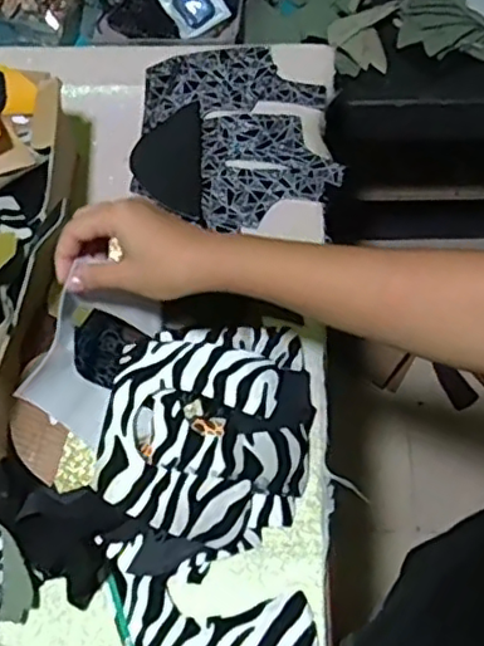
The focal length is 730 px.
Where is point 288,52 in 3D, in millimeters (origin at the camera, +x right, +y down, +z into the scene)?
(49, -283, 741)

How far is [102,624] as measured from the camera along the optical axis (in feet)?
1.790

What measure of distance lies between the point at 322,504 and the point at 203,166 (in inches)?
13.32

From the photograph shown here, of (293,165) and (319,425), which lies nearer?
(319,425)

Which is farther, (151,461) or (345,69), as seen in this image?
(345,69)

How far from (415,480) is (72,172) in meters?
0.874

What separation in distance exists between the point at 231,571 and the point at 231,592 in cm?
1.5

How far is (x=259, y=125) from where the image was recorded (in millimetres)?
719

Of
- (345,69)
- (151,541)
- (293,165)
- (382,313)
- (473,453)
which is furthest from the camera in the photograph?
(473,453)

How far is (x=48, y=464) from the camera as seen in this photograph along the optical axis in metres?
0.570

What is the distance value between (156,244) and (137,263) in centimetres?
1.8

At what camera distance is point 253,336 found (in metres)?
0.616

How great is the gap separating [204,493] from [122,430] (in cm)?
7.8

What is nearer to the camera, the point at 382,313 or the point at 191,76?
the point at 382,313

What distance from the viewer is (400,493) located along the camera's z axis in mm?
1307

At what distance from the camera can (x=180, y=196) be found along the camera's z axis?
0.688 metres

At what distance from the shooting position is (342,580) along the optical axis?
1.370 meters

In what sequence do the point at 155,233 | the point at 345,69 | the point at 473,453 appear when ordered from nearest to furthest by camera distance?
the point at 155,233, the point at 345,69, the point at 473,453

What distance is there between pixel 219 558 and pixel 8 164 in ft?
1.154

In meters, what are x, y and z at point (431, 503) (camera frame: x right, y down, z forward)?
(0.339, 0.319, 1.304)

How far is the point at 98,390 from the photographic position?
0.559 m

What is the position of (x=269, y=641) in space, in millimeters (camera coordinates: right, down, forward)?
(20, 227, 532)

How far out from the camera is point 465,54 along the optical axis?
0.894m
